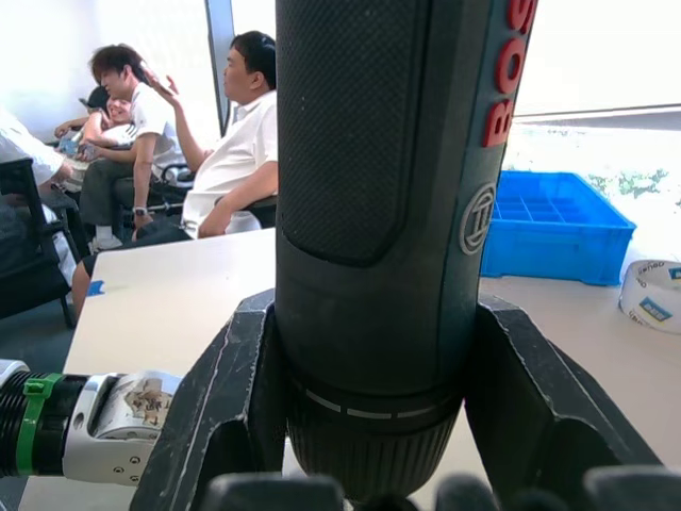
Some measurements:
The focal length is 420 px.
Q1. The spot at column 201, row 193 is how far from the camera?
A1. 1316 millimetres

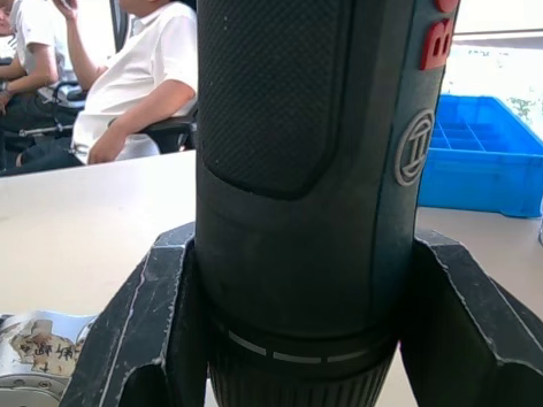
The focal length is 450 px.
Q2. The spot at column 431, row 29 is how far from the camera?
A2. 56 millimetres

